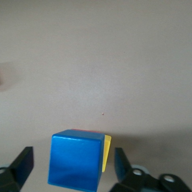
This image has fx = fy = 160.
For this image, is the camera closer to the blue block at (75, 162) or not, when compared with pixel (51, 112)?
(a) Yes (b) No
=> a
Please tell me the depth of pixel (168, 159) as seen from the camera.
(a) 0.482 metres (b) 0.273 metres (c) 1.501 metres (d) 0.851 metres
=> b
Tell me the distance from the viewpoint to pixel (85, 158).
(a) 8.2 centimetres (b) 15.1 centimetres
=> b
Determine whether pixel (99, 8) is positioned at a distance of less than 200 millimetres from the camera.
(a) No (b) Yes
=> a
